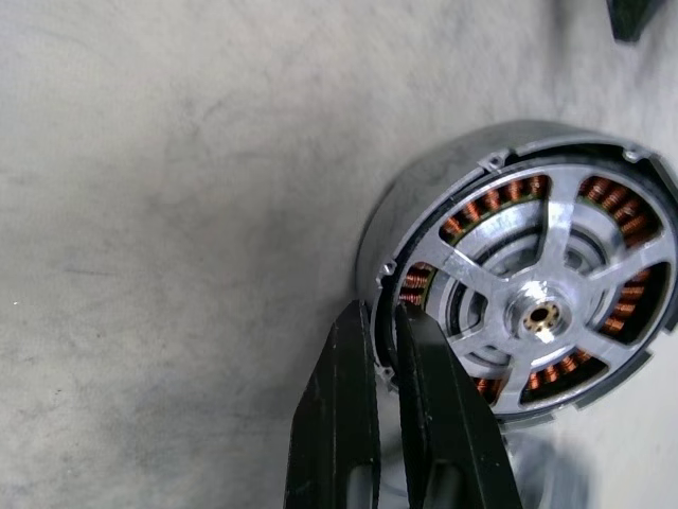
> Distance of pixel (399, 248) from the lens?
92 mm
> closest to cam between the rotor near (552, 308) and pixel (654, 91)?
the rotor near (552, 308)
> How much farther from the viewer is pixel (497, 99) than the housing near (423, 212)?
33 mm
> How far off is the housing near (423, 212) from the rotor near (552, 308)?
43 mm
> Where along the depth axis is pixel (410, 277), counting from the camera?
98 mm
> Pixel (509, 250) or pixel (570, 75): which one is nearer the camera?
pixel (509, 250)
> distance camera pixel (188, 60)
84 mm
